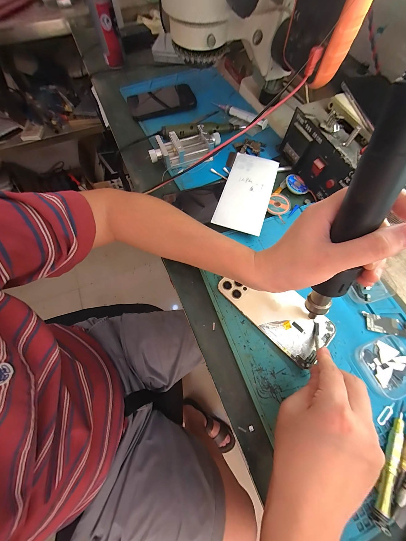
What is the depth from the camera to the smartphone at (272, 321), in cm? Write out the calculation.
Edge pixels: (220, 279), (314, 362)
True size across the line of sight ~ 17.7 cm
Apparent size = sqrt((314 - 220)**2 + (362 - 279)**2) = 125 px
Focal length ~ 190 px
Distance = focal length * true size / apparent size = 190 * 17.7 / 125 = 26.9 cm
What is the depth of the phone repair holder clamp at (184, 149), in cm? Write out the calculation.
Edge pixels: (148, 150), (219, 144)
True size across the line of sight ~ 13.8 cm
Apparent size = sqrt((219 - 148)**2 + (150 - 144)**2) = 71 px
Distance = focal length * true size / apparent size = 190 * 13.8 / 71 = 36.9 cm
